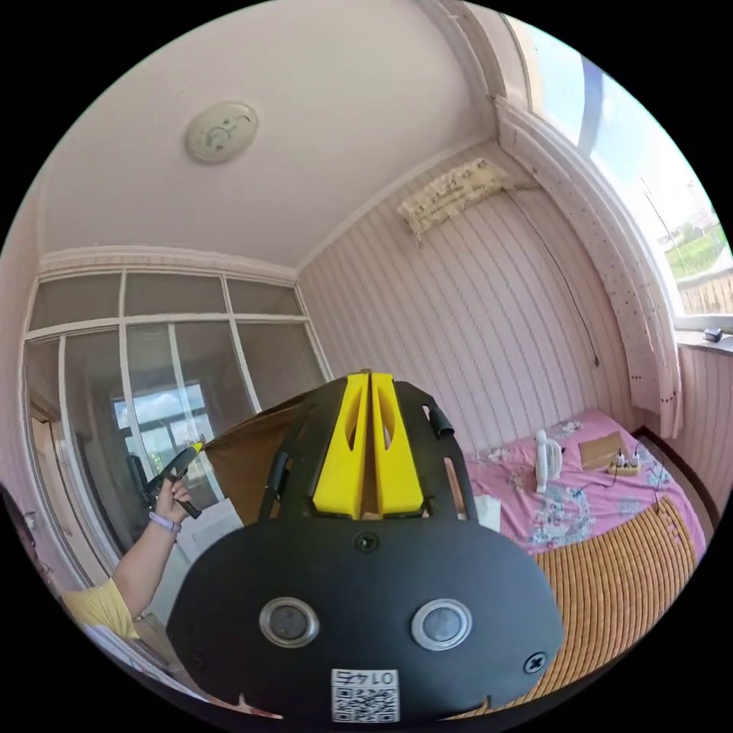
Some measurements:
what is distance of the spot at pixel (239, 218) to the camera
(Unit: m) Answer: 1.56 m
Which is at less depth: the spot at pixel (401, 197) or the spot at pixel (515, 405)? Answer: the spot at pixel (515, 405)
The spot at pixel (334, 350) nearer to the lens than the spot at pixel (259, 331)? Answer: no
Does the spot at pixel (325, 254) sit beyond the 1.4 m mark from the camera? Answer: yes
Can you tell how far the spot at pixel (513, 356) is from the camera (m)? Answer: 1.57 m
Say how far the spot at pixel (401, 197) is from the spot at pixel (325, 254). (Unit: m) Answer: 1.20 m
